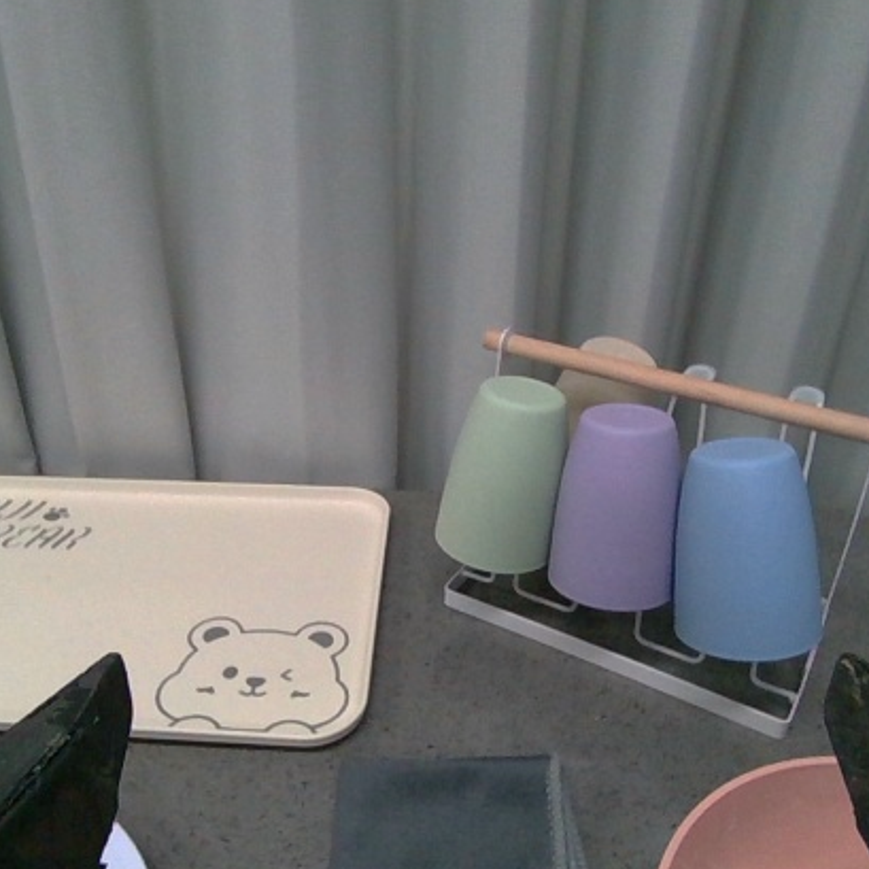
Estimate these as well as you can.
**After mirroring the image left-to-right, is the wooden drying rack @ [855, 428] on the left or right side?
a. left
b. right**
a.

**Should a planner that only sees the left half of the picture be able to grasp the wooden drying rack @ [855, 428]?
a. no
b. yes**
a.

**If the camera swivels sideways, in which direction, right or left, does the pink bowl @ [770, 827] get centred before it is lost?
a. left
b. right**
b.

